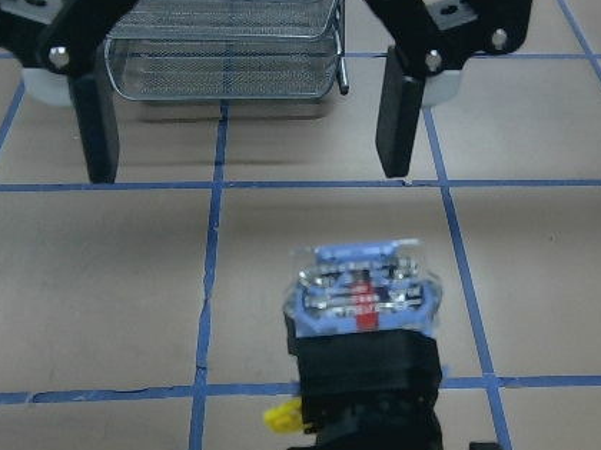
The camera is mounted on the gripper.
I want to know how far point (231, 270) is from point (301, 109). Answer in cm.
25.2 centimetres.
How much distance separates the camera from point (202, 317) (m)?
0.587 metres.
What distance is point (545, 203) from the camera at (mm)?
684 millimetres.
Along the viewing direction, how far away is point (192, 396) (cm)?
53.5 centimetres.
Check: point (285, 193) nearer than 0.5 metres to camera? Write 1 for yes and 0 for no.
0
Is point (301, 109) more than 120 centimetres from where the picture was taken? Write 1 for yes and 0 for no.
0
